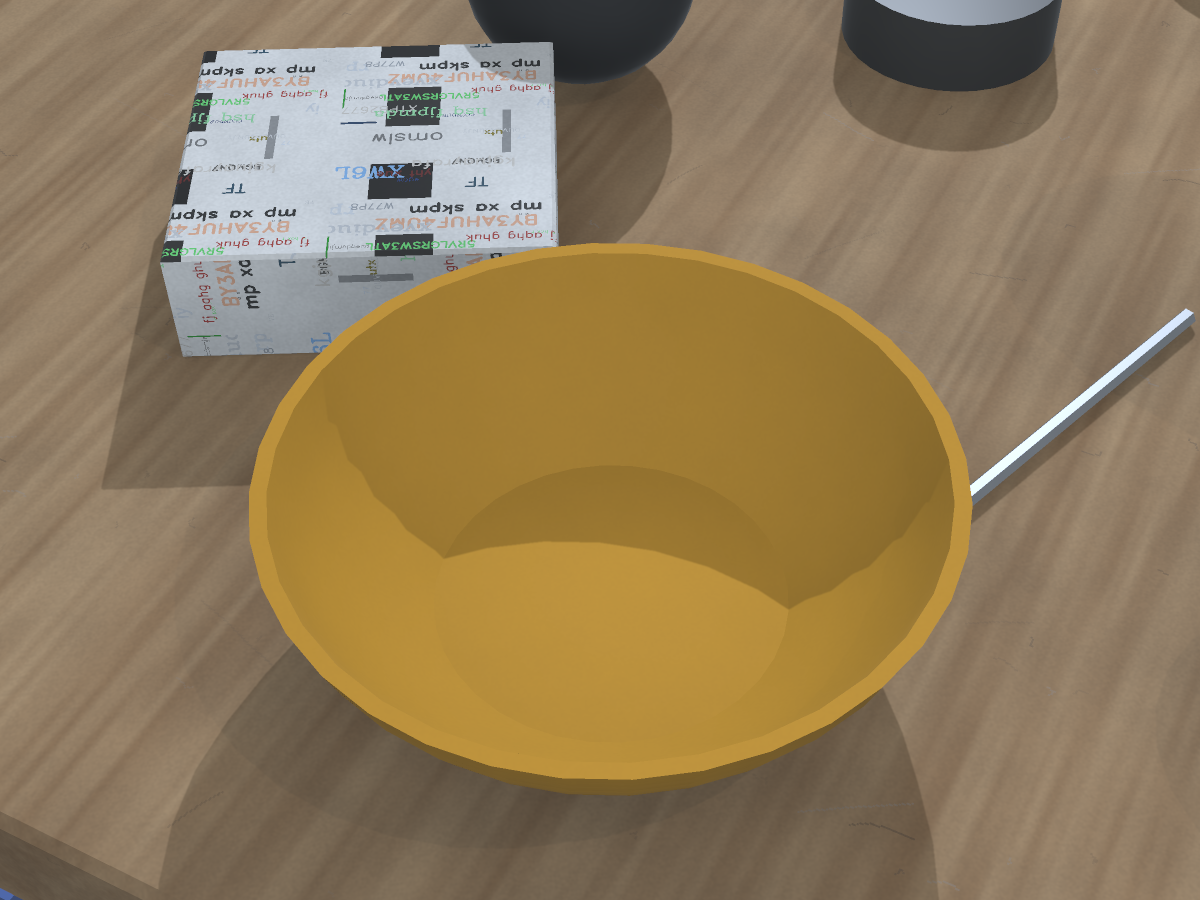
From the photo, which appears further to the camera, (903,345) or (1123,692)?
(903,345)

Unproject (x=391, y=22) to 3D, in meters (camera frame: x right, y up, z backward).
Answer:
(-0.054, 0.111, -0.478)

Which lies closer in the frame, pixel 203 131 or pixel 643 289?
pixel 643 289

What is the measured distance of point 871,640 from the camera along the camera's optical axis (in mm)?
314

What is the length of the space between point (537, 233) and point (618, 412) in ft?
0.14

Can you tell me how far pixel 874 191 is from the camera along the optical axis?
42.7 centimetres

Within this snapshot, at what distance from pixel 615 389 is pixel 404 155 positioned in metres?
0.07

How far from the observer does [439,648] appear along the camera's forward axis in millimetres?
332

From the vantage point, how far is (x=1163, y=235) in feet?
1.36

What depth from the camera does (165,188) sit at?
431 mm

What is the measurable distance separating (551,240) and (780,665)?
102 millimetres

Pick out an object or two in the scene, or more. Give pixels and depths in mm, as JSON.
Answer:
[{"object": "bowl", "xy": [610, 516], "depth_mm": 354}]

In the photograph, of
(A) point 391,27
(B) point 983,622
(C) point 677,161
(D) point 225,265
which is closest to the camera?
(B) point 983,622

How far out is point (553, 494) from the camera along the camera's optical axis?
35.8 cm

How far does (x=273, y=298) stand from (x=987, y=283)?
0.15 metres

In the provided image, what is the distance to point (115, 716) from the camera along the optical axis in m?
0.33

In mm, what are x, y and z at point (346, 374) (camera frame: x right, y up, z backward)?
(-47, 14, -341)

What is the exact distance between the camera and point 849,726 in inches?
12.78
